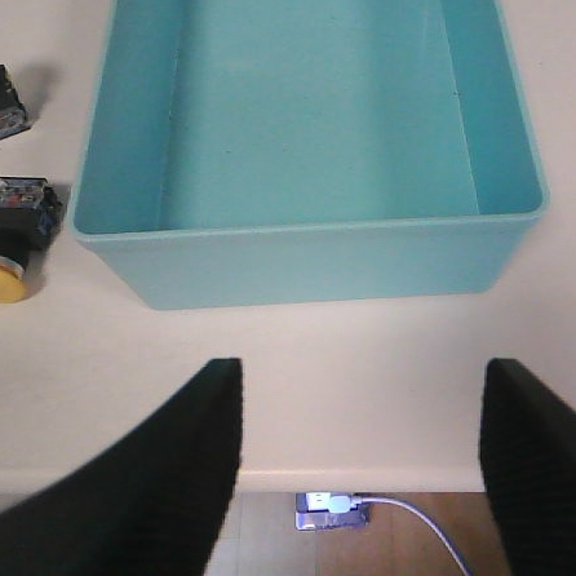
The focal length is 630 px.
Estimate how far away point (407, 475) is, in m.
0.35
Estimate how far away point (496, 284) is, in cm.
41.0
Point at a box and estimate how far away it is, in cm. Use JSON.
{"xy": [309, 131], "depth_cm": 46.4}
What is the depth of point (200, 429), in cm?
8.8
